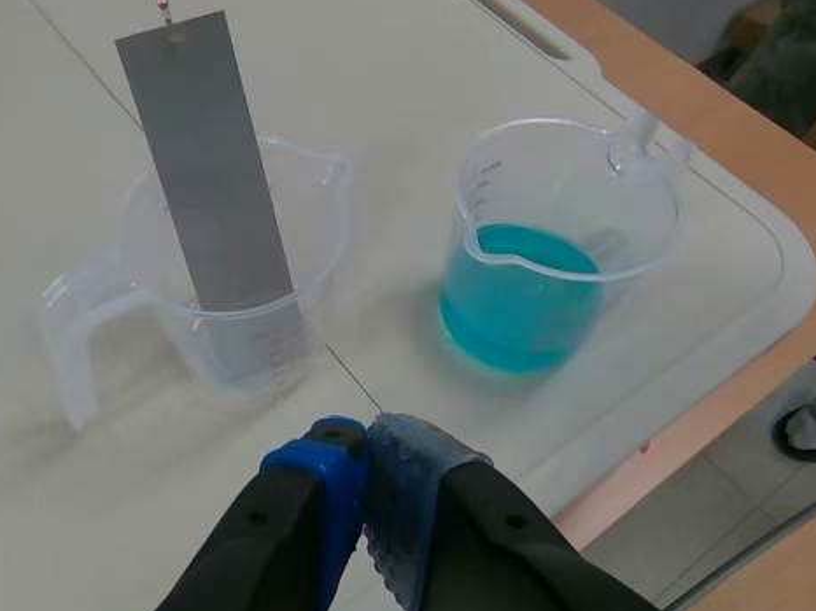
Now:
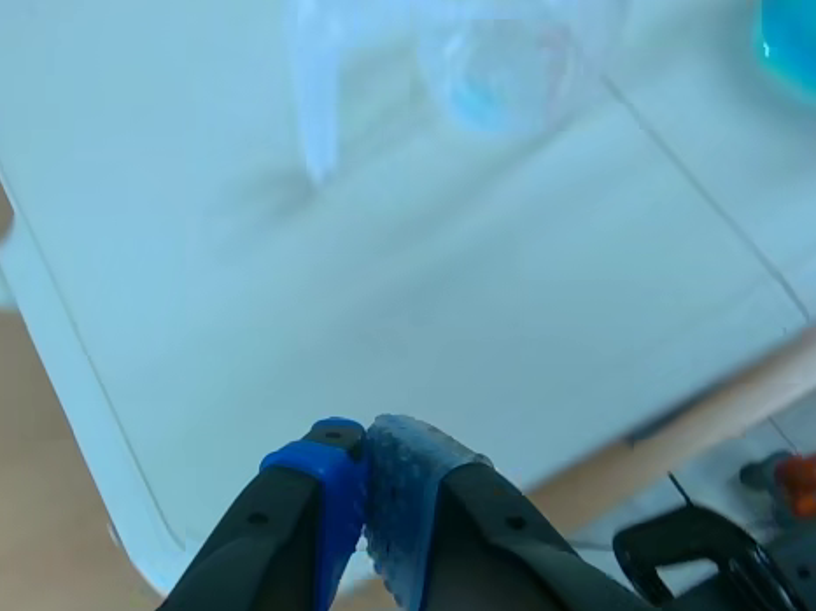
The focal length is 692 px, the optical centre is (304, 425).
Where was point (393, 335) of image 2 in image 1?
[148, 584]
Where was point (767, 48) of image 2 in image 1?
[447, 330]
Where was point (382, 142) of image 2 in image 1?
[138, 399]
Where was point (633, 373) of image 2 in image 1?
[366, 610]
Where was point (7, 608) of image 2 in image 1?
out of view
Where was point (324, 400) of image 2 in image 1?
out of view
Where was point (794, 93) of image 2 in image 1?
[469, 366]
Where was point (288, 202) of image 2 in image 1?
[46, 454]
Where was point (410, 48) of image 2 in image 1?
[164, 316]
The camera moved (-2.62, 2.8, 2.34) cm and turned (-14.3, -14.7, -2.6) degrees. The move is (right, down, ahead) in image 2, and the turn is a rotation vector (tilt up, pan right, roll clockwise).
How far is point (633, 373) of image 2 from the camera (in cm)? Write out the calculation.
Same point in image 1: (366, 610)
Lens distortion: small
Without the rotation = (366, 610) rotated by (14.3, 14.7, 2.6) degrees = (544, 444)
Shift in x = 544 − 633 = -89 px
Pixels from centre = 544 − 304 = 240 px
Depth = (focal length × move right − pixels from centre × move ahead) / shift = (692 × (-2.62) − 240 × 2.34) / (-89) = (-1813.04 − 561.6) / (-89) = -2374.64 / (-89) = 26.7 cm
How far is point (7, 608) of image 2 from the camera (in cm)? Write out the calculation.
Same point in image 1: out of view, so can't triangulate
Depth by eye ≈ 53.7 cm
